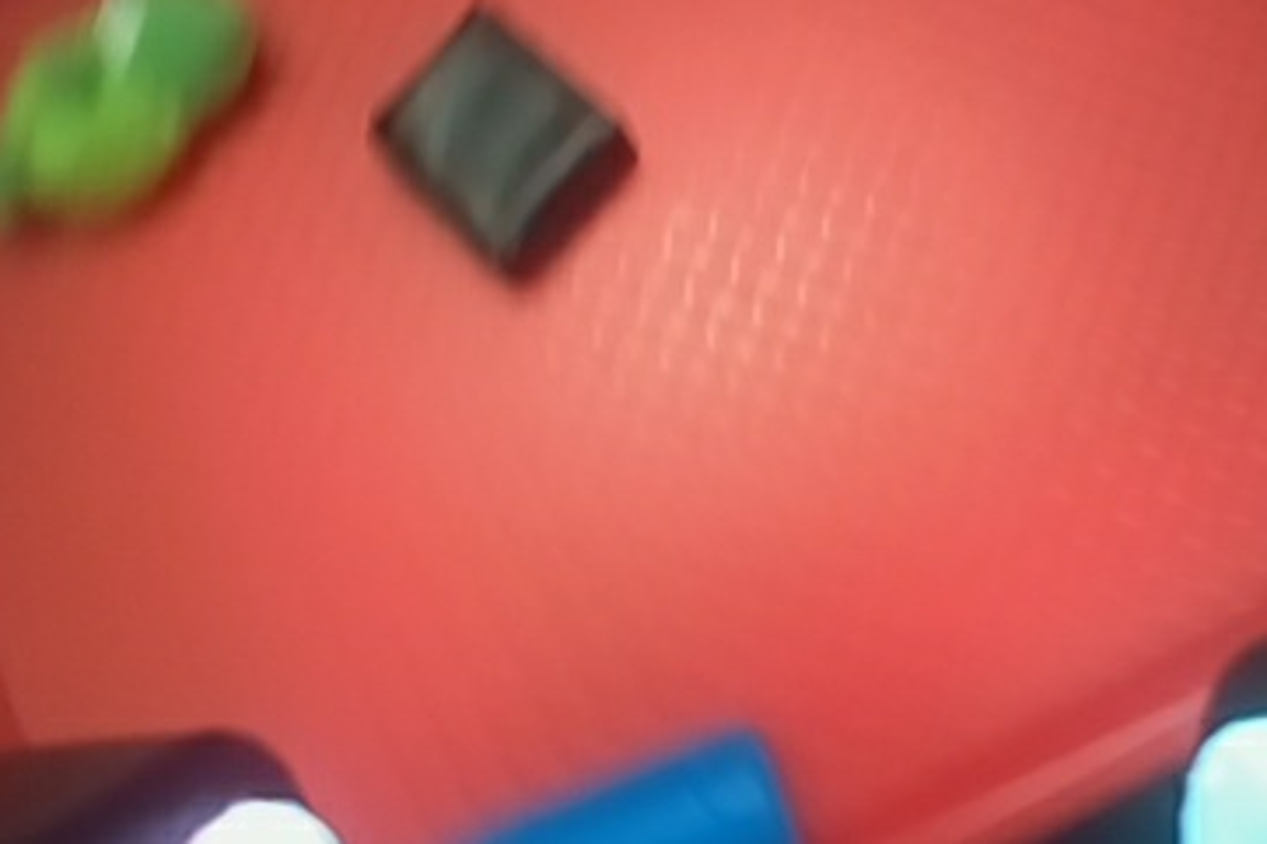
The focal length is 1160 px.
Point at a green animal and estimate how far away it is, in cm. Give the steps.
Position in the image: (110, 99)
Edges: (31, 45), (174, 169)
Size in the image = √((174 - 31)² + (169 - 45)²) = 189 px
Actual size ≈ 4.4 cm
Distance = focal length · actual size / size in the image = 1160 · 4.4 / 189 = 27.0 cm
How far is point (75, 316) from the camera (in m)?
0.28
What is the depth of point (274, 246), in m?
0.28
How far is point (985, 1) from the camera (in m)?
0.29
